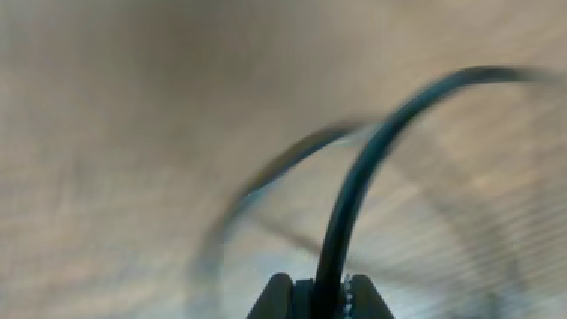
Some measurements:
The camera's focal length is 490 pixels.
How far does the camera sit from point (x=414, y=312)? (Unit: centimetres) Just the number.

24.4

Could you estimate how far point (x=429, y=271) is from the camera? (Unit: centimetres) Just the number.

24.6

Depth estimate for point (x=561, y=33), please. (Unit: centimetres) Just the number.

26.2

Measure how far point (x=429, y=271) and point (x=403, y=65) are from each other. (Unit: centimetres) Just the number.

10.8

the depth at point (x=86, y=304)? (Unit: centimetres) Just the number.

23.7

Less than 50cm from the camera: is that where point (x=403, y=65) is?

Yes

